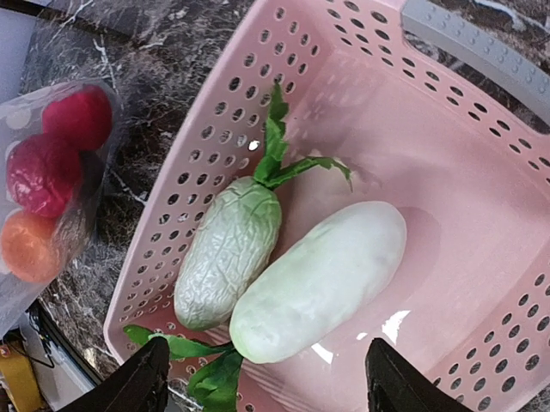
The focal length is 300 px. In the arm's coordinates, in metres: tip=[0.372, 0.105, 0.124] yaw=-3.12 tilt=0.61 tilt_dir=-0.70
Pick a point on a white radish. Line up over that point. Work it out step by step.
White radish: pixel (346, 261)
Going straight down, the gripper lands at: (319, 302)
Offset right in the image ≈ 0.012 m
Offset up in the image ≈ 0.022 m
Image right, in the arm's axes = (cos(yaw), sin(yaw)) = (cos(-3.12), sin(-3.12)) = (-1.000, -0.022)
Image up, in the arm's axes = (-sin(yaw), cos(yaw)) = (0.022, -1.000)
Move = offset right · image right + offset up · image up = 0.012 · (-1.000, -0.022) + 0.022 · (0.022, -1.000) = (-0.012, -0.022) m
Target = tip + move = (0.372, 0.105) + (-0.012, -0.022) = (0.360, 0.083) m
Length of the move = √((-0.012)² + (-0.022)²) = 0.025 m
Already lined up (within 0.02 m)? 0.025 ≥ 0.02, so no
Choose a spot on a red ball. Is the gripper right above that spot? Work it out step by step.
Red ball: pixel (81, 118)
Going straight down, the gripper lands at: (319, 302)
Offset right in the image ≈ -0.226 m
Offset up in the image ≈ 0.129 m
Image right, in the arm's axes = (cos(yaw), sin(yaw)) = (cos(-3.12), sin(-3.12)) = (-1.000, -0.022)
Image up, in the arm's axes = (-sin(yaw), cos(yaw)) = (0.022, -1.000)
Move = offset right · image right + offset up · image up = -0.226 · (-1.000, -0.022) + 0.129 · (0.022, -1.000) = (0.229, -0.124) m
Target = tip + move = (0.372, 0.105) + (0.229, -0.124) = (0.601, -0.019) m
Length of the move = √(0.229² + (-0.124)²) = 0.260 m
Lined up (within 0.02 m)? 0.260 ≥ 0.02, so no
